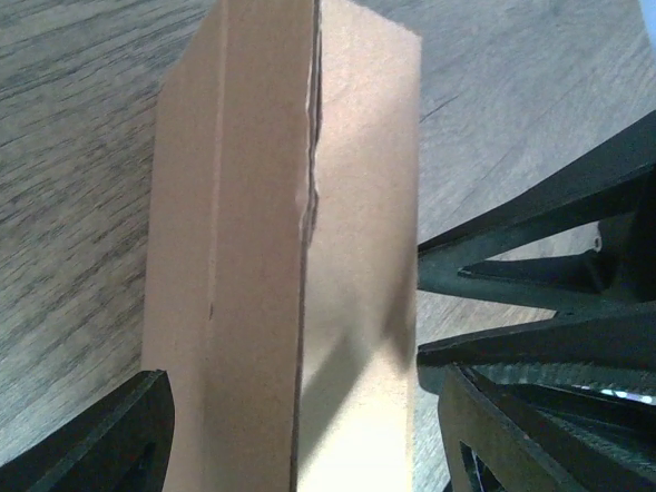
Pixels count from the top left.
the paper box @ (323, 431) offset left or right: 4 mm right
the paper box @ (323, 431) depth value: 95 mm
